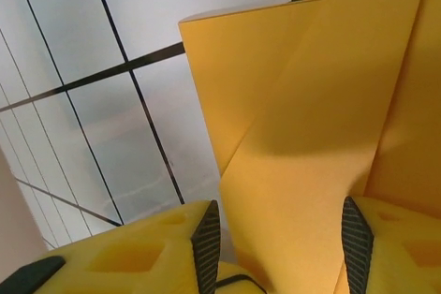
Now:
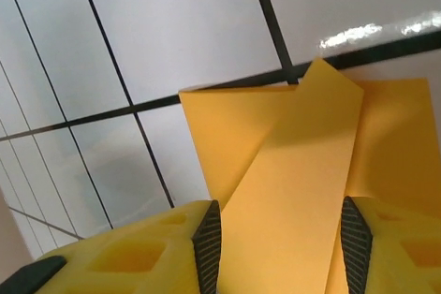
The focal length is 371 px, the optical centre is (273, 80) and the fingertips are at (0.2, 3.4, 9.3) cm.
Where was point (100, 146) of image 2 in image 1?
[97, 111]
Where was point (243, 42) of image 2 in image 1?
out of view
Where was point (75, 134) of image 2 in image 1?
[72, 99]
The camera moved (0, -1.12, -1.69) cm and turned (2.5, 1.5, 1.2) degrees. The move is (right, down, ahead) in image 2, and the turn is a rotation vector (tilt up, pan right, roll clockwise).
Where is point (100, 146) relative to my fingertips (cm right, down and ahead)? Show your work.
In image 1: (97, 111)
Lens distortion: small
Without the rotation = (97, 111) rotated by (-2.5, -1.5, -1.2) degrees = (85, 132)
Parallax in x = 85 - 100 = -15 px
Pixels from centre = 85 - 273 = -188 px
Depth = (focal length * move right - pixels from centre * move ahead) / parallax = (371 * 0 - (-188) * (-1.69)) / (-15) = (0 - 317.72) / (-15) = -317.72 / (-15) = 21.2 cm
Right of the camera = (x - centre x) * depth / focal length = (100 - 273) * 21.2 / 371 = -9.9 cm
Down from the camera = (y - centre y) * depth / focal length = (146 - 80) * 21.2 / 371 = 3.8 cm
Offset = (right, down, depth) - fingertips = (-9.9, 3.8, 21.2) - (0.2, 3.4, 9.3) = (-10.1, 0.4, 11.9) cm
Would the fingertips close on that exact spot? no
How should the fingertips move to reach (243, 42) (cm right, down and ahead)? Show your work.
In image 1: out of view, so can't triangulate
Estimated depth ~ 11.0 cm
Right of the camera = (x - centre x) * depth / focal length = (243 - 273) * 11.0 / 371 = -0.9 cm
Down from the camera = (y - centre y) * depth / focal length = (42 - 80) * 11.0 / 371 = -1.1 cm
Offset = (right, down, depth) - fingertips = (-0.9, -1.1, 11.0) - (0.2, 3.4, 9.3) = (-1.1, -4.5, 1.7) cm
Would the fingertips close on that exact spot? no
